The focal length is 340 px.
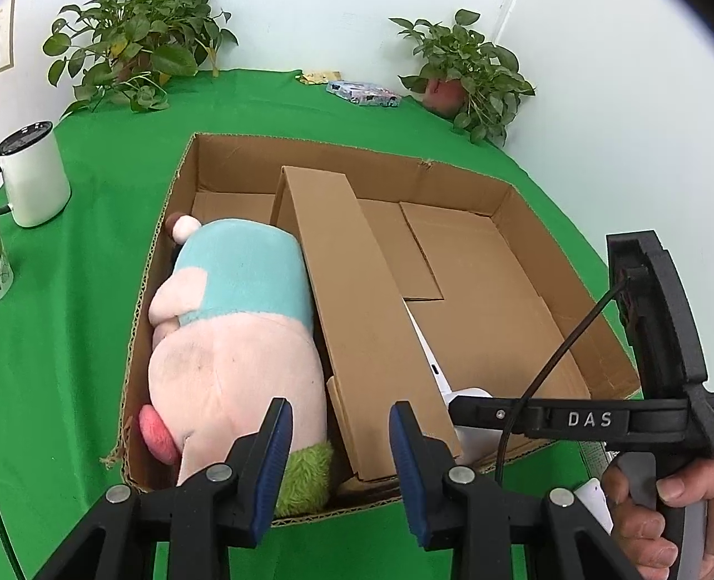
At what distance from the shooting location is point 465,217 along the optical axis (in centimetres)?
49.6

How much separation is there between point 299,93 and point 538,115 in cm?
67.8

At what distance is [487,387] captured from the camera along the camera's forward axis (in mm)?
300

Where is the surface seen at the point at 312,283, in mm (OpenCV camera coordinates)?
(-27, -4, 204)

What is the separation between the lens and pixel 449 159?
27.55 inches

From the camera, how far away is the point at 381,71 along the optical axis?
981 millimetres

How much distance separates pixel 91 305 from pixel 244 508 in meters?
0.272

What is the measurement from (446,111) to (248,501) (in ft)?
3.665

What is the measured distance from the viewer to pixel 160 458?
0.131 metres

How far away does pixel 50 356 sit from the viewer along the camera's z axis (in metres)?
0.192

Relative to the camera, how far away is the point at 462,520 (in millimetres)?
61

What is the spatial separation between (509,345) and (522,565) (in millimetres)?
230

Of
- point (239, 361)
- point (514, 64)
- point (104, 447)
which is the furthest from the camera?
point (514, 64)

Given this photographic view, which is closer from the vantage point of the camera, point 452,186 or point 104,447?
point 104,447

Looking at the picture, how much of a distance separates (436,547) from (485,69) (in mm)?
1075

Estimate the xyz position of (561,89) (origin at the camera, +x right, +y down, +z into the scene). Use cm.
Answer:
(57.8, -57.8, 71.2)

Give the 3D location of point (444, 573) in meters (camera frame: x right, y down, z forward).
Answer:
(0.067, 0.203, 0.179)

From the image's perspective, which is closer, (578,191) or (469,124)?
(578,191)

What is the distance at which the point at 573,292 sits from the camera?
1.242 feet

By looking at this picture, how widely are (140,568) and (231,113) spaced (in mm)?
703

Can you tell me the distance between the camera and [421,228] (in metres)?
0.441

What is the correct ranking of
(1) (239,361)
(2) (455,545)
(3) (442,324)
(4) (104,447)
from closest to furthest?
(2) (455,545)
(1) (239,361)
(4) (104,447)
(3) (442,324)

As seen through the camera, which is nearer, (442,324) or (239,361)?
(239,361)
